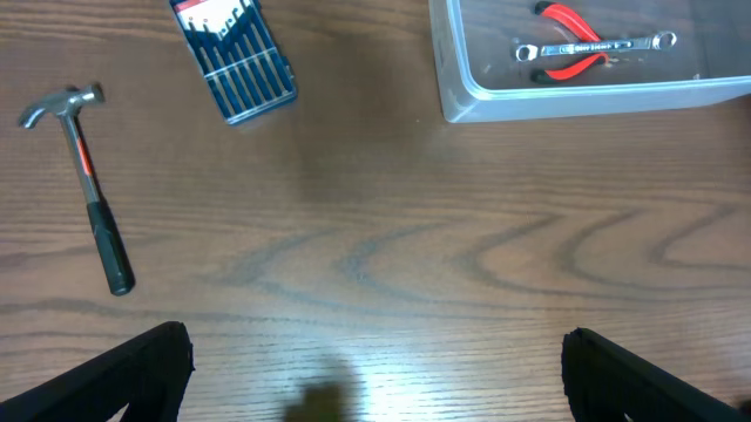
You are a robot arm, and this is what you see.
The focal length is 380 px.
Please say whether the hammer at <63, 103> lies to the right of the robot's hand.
no
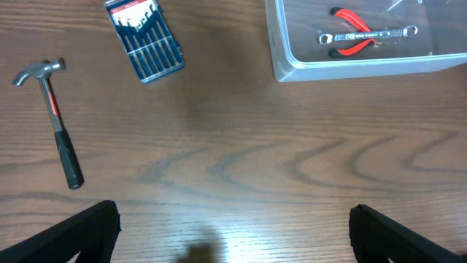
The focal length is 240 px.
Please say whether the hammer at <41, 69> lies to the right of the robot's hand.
no
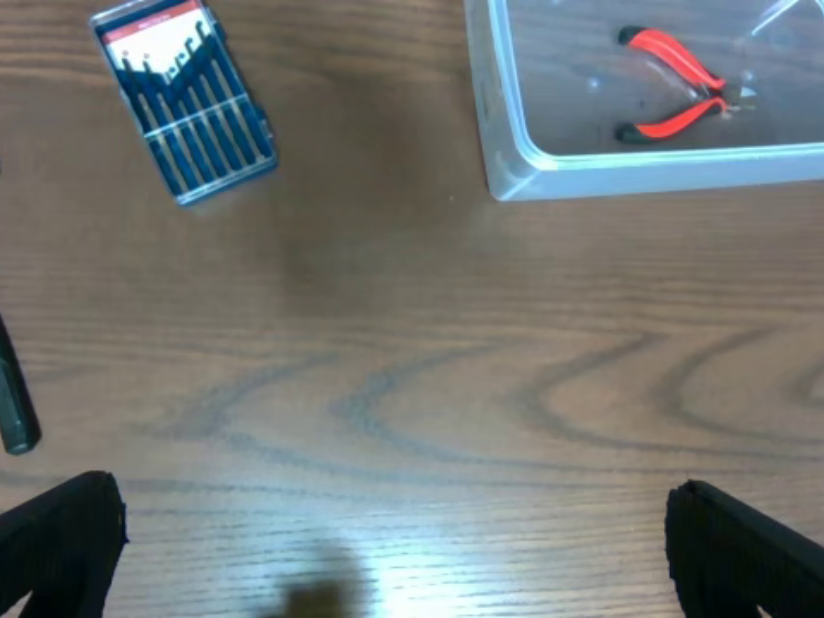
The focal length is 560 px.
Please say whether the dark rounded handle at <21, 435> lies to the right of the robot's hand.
no
